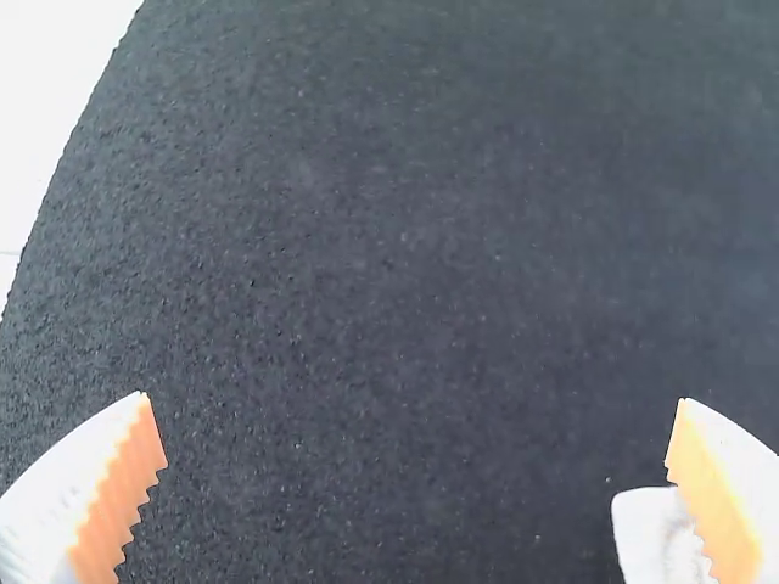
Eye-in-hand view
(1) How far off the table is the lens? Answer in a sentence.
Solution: The camera is at 0.233 metres.
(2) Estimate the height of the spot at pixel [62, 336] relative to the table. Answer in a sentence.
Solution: Its height is 0.000 metres.
